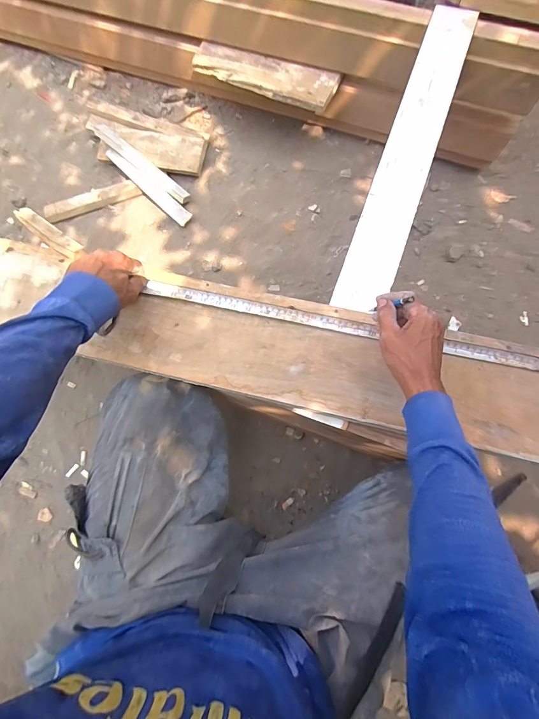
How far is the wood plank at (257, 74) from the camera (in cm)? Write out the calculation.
Edges: (192, 59), (335, 94)
True size ≈ 37.0 cm
Apparent size = √((335 − 192)² + (94 − 59)²) = 147 px
Focal length ≈ 360 px
Depth = focal length × true size / apparent size = 360 × 37.0 / 147 = 90.6 cm
